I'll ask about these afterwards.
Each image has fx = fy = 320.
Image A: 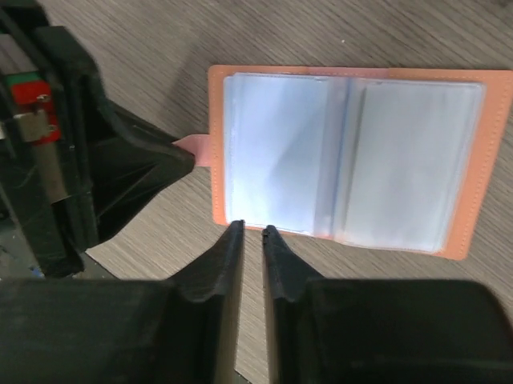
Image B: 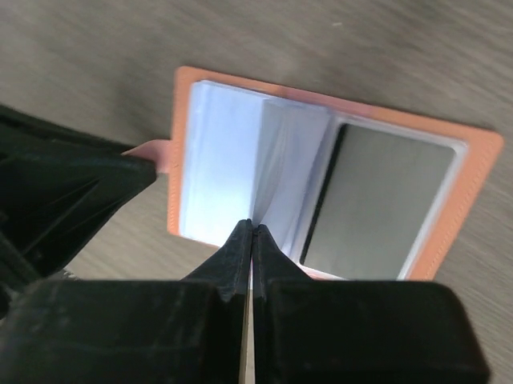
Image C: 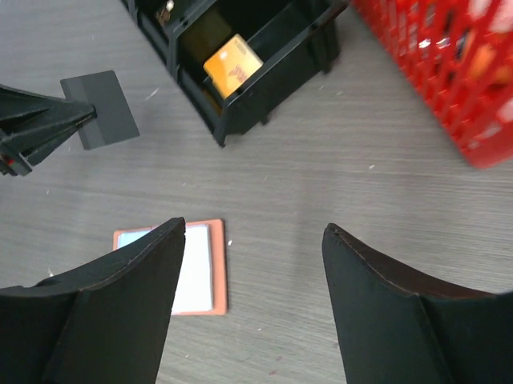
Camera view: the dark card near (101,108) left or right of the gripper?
Left, I think.
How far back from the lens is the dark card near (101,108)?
Depth: 0.313 m.
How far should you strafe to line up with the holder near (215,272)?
0.045 m to the left, approximately.
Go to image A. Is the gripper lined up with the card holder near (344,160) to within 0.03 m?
no
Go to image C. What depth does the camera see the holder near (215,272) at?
0.347 m or so.
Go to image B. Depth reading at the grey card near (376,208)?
The depth is 0.168 m.
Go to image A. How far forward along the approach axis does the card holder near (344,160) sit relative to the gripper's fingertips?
That'd be 0.048 m.
